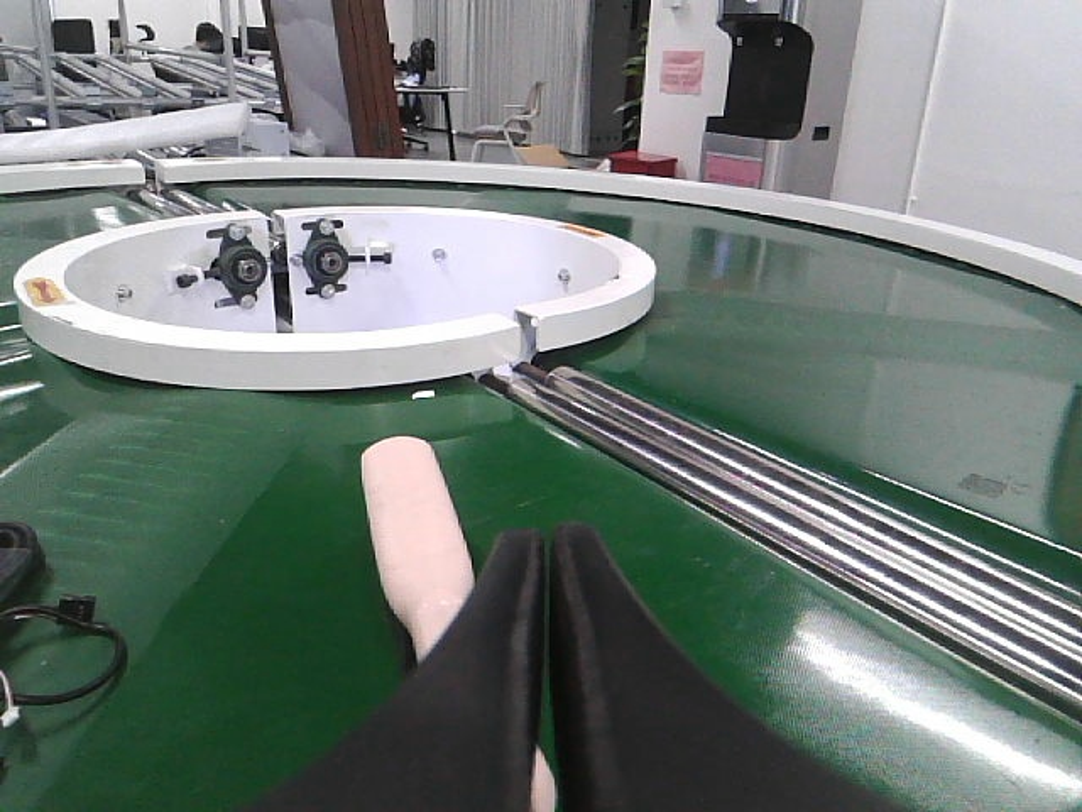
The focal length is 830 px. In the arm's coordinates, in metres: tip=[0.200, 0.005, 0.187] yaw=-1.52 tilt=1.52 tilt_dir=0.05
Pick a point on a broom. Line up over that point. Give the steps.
Broom: at (413, 533)
Spot straight below the gripper: below the picture
Gap right in the picture ≈ -0.047 m
Gap up in the picture ≈ 0.201 m
Picture right, in the arm's axes = (cos(yaw), sin(yaw)) = (cos(-1.52), sin(-1.52)) = (0.051, -0.999)
Picture up, in the arm's axes = (-sin(yaw), cos(yaw)) = (0.999, 0.051)
Move = gap right × picture right + gap up × picture up = -0.047 × (0.051, -0.999) + 0.201 × (0.999, 0.051) = (0.198, 0.057) m
Target = tip + move = (0.200, 0.005) + (0.198, 0.057) = (0.398, 0.062) m
Distance to move = √(0.198² + 0.057²) = 0.206 m
Lined up before moving (within 0.02 m)? 0.206 ≥ 0.02, so no
